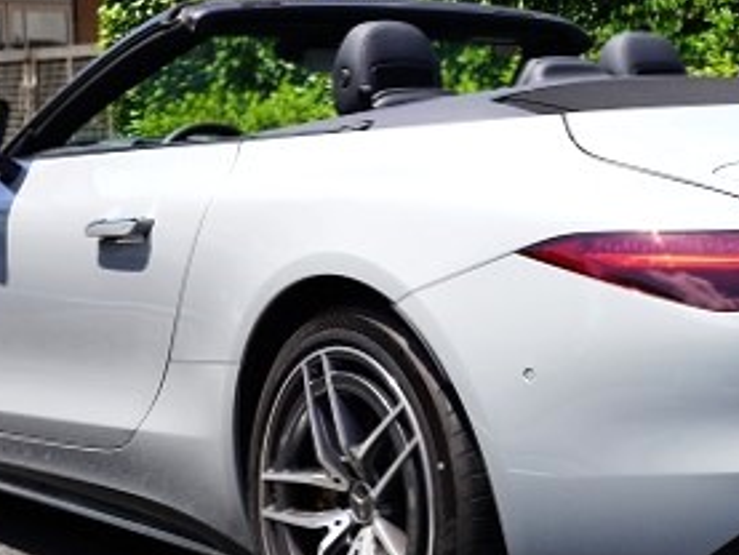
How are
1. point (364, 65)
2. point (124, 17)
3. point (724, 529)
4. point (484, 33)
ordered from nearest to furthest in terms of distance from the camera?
point (724, 529) → point (364, 65) → point (484, 33) → point (124, 17)

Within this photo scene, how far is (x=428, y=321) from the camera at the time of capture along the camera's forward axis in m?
3.61

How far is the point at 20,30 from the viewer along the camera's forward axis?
88.6ft

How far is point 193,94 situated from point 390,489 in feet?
5.11

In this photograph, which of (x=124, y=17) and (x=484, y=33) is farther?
(x=124, y=17)

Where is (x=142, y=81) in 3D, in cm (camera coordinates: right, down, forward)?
(-57, -49, 501)

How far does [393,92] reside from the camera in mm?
4427

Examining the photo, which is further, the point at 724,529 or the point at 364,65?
the point at 364,65

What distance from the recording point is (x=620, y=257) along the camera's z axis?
3.37 meters

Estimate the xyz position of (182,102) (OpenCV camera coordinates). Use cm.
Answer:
(-47, -44, 500)

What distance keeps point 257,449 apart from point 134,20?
37.8 ft

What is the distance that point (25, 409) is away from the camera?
194 inches

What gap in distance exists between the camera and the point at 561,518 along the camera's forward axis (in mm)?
3406

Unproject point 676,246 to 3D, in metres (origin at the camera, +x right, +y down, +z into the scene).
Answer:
(0.52, -0.05, 3.33)

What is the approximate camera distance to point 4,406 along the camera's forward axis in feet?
16.5

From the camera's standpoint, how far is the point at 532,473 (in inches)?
135

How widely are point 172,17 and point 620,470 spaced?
2.02m

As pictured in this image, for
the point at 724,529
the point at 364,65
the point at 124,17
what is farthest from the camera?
the point at 124,17

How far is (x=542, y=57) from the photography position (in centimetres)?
500

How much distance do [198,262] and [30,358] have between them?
82cm

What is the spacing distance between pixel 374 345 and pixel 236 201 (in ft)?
1.99

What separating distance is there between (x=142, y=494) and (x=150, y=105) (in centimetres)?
107
